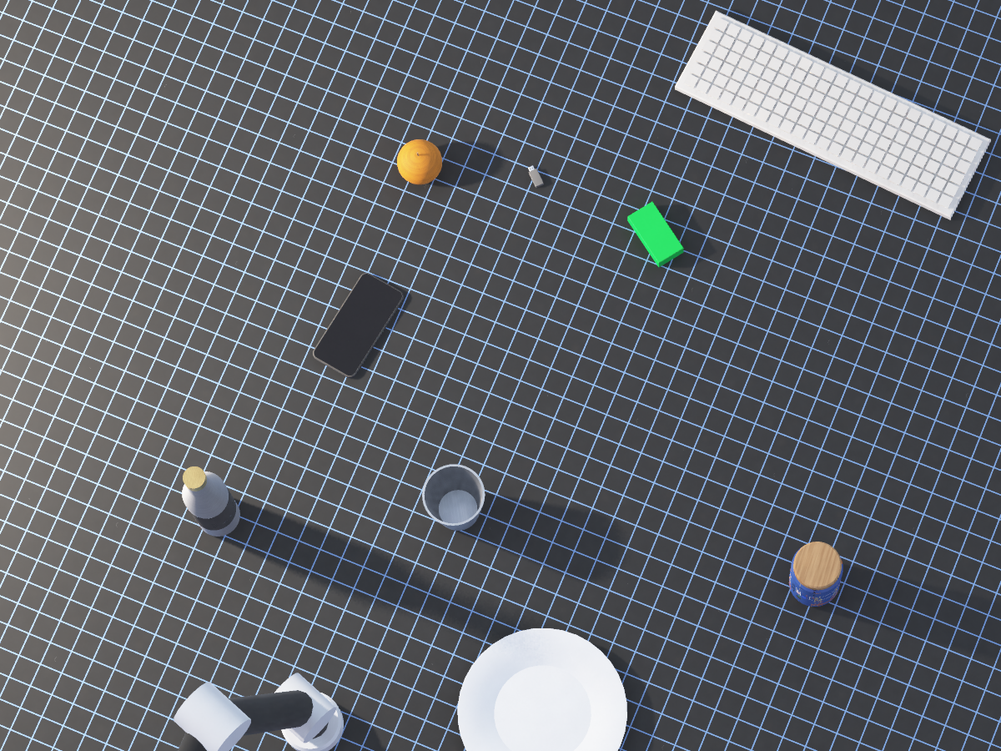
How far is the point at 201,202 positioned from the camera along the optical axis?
4548 mm

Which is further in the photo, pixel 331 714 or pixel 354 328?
pixel 354 328

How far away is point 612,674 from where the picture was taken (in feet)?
14.181

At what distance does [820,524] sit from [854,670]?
207mm

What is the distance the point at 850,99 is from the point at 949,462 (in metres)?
0.540

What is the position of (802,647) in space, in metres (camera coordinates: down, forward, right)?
(0.369, 4.334, 0.411)

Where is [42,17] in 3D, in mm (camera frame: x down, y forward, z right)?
(-520, 4635, -665)

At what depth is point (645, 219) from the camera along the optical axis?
4.482 metres

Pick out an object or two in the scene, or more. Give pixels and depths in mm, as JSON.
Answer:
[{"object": "cup", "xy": [454, 496], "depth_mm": 4412}, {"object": "phone", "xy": [358, 325], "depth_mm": 4479}]

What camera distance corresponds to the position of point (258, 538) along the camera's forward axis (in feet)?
14.489

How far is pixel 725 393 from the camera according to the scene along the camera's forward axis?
4432 mm

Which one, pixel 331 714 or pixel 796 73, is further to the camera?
pixel 796 73

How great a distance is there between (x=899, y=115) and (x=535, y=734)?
101.6cm

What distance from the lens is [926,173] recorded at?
4.481 metres

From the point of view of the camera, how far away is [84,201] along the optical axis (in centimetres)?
455.9

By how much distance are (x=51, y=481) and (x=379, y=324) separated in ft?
1.666

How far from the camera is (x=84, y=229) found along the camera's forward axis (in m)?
4.548

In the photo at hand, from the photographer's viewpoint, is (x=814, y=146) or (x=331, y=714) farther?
(x=814, y=146)
